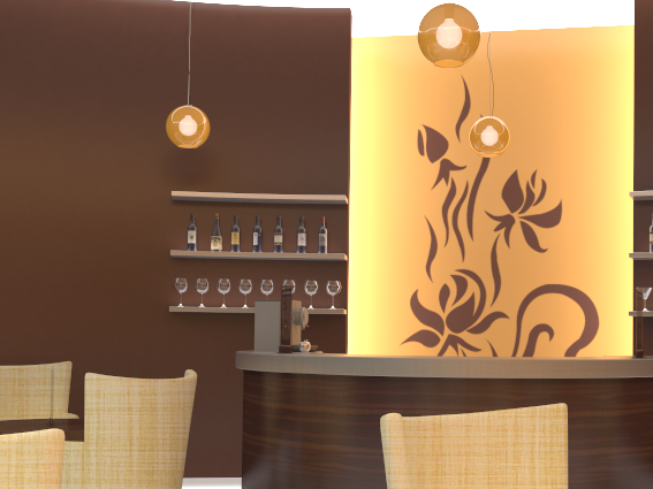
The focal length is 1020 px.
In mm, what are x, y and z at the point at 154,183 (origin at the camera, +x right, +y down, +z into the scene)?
(-1311, -463, 8028)

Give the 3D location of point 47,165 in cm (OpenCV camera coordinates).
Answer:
(-207, -58, 786)

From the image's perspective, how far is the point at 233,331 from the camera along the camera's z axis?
26.2 feet

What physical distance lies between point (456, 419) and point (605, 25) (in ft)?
21.3

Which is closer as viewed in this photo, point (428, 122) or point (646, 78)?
point (646, 78)

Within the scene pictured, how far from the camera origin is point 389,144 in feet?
29.0

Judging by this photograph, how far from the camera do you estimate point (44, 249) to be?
7803 mm

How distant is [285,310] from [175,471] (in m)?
1.38

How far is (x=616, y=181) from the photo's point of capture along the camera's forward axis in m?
8.27

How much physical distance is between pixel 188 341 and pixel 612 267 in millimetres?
3456

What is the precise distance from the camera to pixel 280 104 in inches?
322

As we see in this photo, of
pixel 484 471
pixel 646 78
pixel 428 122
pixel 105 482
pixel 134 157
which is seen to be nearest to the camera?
pixel 484 471

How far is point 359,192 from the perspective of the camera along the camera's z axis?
886 centimetres

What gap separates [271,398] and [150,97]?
10.3ft

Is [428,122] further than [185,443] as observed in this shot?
Yes

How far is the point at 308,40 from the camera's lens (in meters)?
8.20

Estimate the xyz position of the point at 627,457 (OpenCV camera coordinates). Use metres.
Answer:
(1.65, 1.17, 5.45)

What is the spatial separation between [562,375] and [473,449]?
243 centimetres

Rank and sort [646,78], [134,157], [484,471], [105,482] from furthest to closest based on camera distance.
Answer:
[134,157] → [646,78] → [105,482] → [484,471]

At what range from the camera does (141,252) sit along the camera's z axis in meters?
7.97

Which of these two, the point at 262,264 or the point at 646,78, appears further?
the point at 262,264

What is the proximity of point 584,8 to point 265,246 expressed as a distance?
3211mm

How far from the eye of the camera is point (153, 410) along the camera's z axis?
16.8 ft
